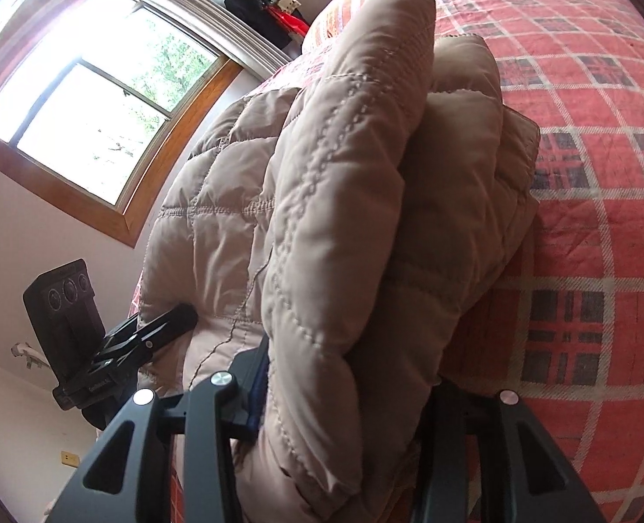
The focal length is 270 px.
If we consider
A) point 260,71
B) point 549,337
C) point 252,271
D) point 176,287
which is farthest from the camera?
point 260,71

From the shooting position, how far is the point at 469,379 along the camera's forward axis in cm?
10.4

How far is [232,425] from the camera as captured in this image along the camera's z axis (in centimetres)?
6.3

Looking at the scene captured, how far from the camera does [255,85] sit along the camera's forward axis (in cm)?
156.8

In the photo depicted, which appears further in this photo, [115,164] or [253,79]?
[253,79]

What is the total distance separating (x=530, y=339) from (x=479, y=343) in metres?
0.026

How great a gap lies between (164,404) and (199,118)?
1738 mm

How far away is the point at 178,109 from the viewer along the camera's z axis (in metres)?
1.326

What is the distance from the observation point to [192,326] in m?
0.175

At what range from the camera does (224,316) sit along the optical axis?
5.95 inches

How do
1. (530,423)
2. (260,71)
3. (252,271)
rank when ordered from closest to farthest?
(530,423) < (252,271) < (260,71)

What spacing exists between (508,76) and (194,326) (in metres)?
0.345

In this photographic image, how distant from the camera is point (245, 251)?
0.152 metres

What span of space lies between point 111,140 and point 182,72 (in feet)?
2.236

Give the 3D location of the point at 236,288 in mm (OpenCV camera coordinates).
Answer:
(-49, 15, 148)

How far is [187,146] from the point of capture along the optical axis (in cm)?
134.2

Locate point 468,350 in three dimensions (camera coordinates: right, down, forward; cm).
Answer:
(7.0, 4.3, 11.1)

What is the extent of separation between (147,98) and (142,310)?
1.722m

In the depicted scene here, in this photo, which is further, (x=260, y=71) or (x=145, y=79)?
(x=260, y=71)

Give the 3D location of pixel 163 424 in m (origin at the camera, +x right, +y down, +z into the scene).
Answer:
(-0.050, 0.051, 0.063)

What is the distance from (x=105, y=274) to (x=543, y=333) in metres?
1.597

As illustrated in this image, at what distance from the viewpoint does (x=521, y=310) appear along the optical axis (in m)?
0.101

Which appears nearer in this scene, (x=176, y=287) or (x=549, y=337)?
(x=549, y=337)
